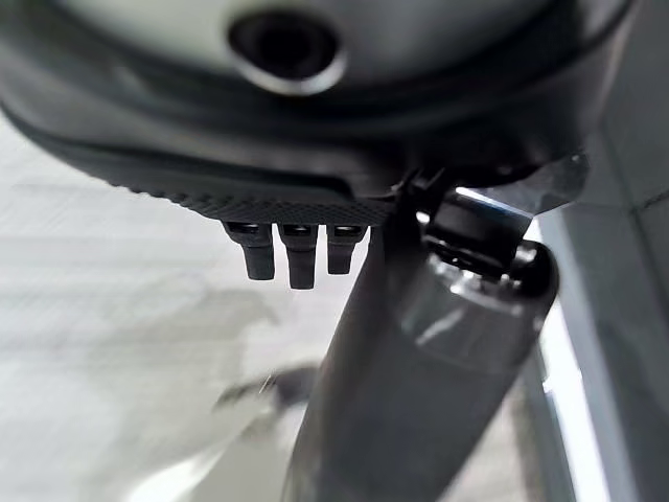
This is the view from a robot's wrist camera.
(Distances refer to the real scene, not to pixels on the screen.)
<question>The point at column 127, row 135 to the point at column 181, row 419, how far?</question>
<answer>61.1 centimeters</answer>
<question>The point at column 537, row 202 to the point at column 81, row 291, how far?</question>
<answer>69.4 centimeters</answer>
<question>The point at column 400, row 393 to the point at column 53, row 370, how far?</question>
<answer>67.1 centimeters</answer>
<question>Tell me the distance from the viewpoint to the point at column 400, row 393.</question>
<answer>7.0 centimeters</answer>
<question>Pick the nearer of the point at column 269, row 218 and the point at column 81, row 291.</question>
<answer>the point at column 269, row 218</answer>
